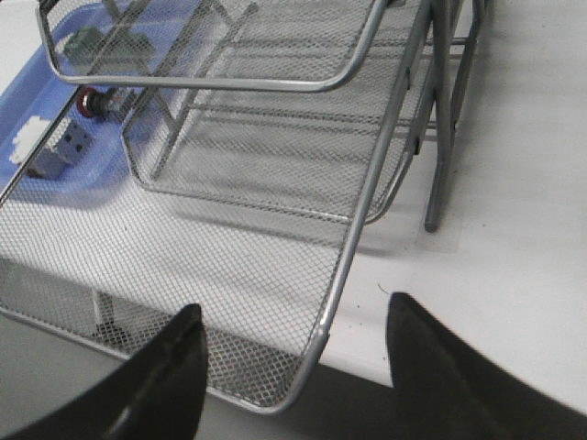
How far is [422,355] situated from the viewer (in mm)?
86

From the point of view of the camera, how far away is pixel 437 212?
1.111ft

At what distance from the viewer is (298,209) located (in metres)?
0.335

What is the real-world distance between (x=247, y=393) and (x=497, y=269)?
0.190m

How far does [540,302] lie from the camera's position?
0.960 feet

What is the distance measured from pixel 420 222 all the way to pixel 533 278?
0.084 metres

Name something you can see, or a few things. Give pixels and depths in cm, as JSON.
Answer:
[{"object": "pulled-out tray", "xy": [367, 202], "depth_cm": 22.8}, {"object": "button", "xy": [90, 101], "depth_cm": 52.5}]

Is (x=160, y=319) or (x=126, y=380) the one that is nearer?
(x=126, y=380)

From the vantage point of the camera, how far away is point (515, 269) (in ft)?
1.010

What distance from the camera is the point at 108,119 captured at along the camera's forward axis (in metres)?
0.531

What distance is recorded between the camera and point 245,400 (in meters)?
0.219

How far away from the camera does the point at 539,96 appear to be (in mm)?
371

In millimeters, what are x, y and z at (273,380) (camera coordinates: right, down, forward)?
(-9, 92, 243)

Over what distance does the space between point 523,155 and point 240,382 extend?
0.876ft

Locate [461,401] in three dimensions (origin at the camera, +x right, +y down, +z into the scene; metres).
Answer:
(0.025, 0.029, 0.068)

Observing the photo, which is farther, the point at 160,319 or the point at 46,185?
the point at 46,185

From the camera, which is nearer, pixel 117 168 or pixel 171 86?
pixel 171 86

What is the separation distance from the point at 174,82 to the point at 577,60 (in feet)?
1.079
